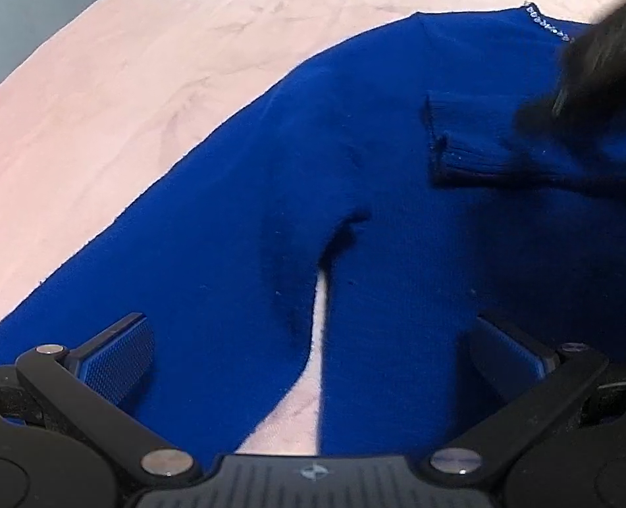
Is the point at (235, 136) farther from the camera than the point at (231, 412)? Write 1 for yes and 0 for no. 1
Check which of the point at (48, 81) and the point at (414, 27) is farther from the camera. the point at (48, 81)
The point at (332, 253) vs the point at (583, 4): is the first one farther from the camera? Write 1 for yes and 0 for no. 0
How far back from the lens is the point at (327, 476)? about 62 millimetres
